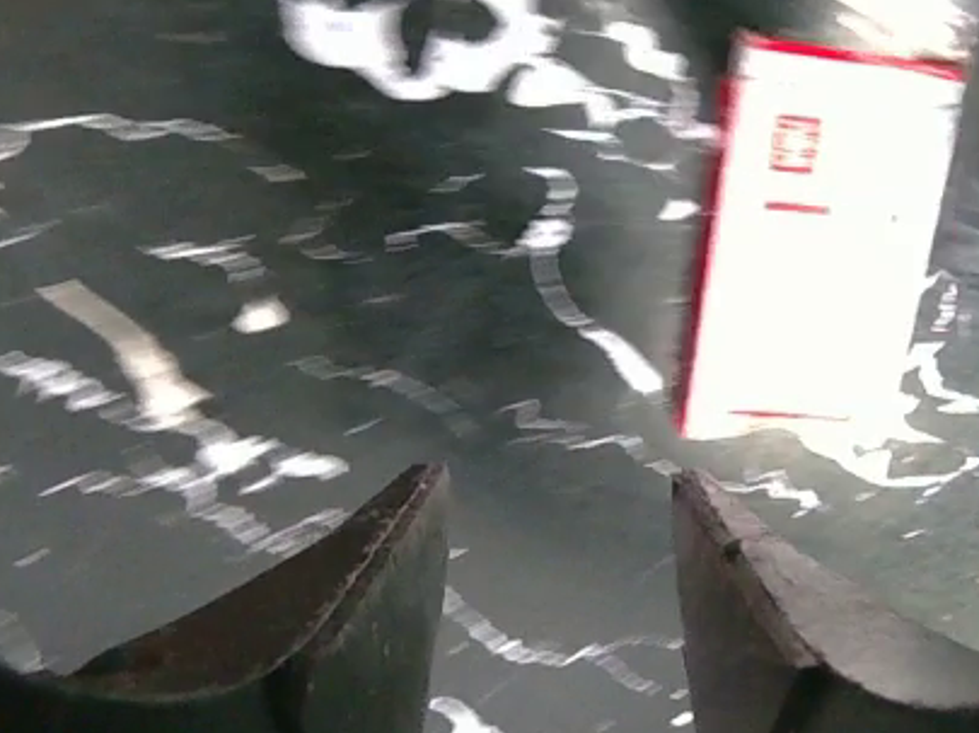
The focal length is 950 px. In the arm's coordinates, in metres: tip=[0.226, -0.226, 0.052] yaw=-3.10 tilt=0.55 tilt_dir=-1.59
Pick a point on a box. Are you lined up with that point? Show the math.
Box: at (820, 240)
Spot straight below the gripper: (550, 394)
Error right in the image ≈ 0.048 m
Error up in the image ≈ 0.035 m
Image right, in the arm's axes = (cos(yaw), sin(yaw)) = (cos(-3.10), sin(-3.10)) = (-0.999, -0.042)
Image up, in the arm's axes = (-sin(yaw), cos(yaw)) = (0.042, -0.999)
Move = error right · image right + error up · image up = 0.048 · (-0.999, -0.042) + 0.035 · (0.042, -0.999) = (-0.046, -0.037) m
Goal = tip + move = (0.226, -0.226) + (-0.046, -0.037) = (0.180, -0.263) m
Length of the move = √((-0.046)² + (-0.037)²) = 0.059 m
Lined up (within 0.02 m)? 0.059 ≥ 0.02, so no
